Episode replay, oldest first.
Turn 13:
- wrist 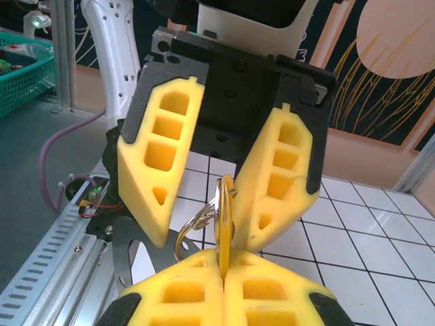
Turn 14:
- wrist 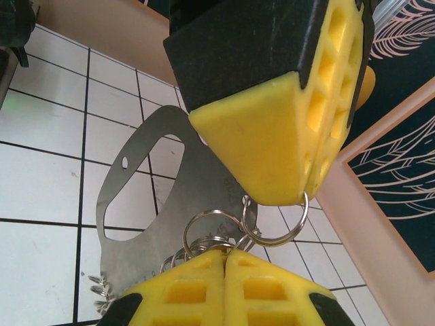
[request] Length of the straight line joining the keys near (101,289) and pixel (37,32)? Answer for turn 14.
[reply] The distance from the keys near (101,289) to pixel (37,32) is 46.4 centimetres.
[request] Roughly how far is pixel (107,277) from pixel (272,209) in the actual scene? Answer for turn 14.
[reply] Between pixel (107,277) and pixel (272,209), the distance is 37.4 centimetres.
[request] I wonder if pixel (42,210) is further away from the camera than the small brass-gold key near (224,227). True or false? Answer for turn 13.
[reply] True
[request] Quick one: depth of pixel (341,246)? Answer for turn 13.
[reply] Pixel (341,246) has a depth from the camera of 51.3 centimetres.
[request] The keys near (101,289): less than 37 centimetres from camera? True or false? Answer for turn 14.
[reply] True
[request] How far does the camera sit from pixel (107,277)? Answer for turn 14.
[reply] The camera is separated from pixel (107,277) by 26.6 centimetres.
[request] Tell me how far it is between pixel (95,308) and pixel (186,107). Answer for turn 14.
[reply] From pixel (95,308) to pixel (186,107) it is 25.4 centimetres.
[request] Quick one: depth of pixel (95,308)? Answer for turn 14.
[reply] Pixel (95,308) appears at a camera distance of 25.3 centimetres.
